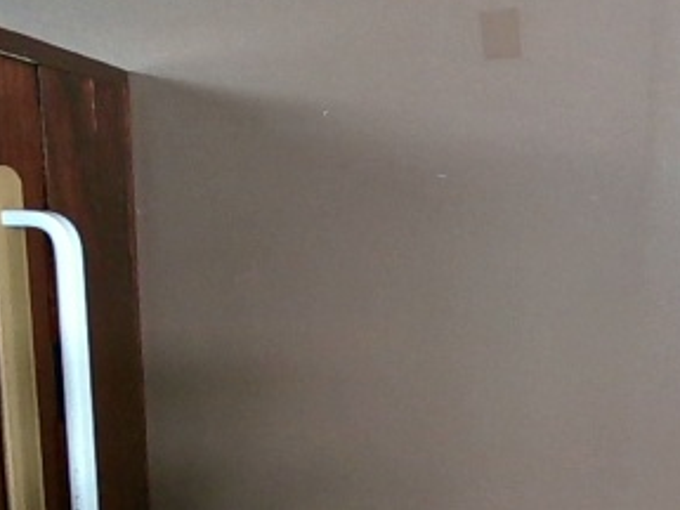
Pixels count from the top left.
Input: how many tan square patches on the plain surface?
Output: Just one
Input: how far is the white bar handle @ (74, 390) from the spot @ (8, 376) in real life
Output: 2.9 cm.
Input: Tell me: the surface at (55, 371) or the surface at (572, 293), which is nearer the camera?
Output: The surface at (55, 371).
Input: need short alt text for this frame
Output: Bent white bar by dark wood, plain grey-brown surface
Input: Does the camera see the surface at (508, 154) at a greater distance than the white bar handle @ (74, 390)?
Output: Yep.
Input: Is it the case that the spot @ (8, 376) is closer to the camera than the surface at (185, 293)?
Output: Yep.
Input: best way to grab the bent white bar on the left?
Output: Close the jaws across its long straight section
